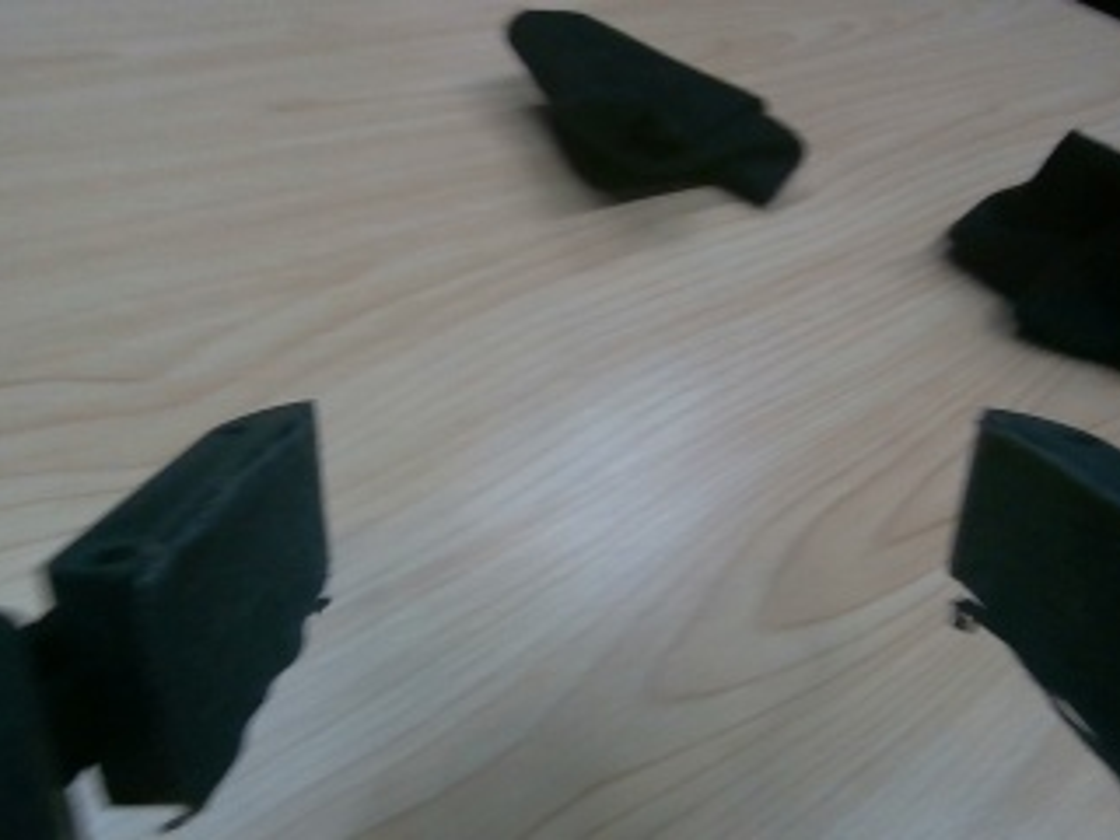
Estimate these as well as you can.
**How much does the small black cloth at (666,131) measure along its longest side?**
9.1 cm.

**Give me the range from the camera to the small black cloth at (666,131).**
22.4 cm.

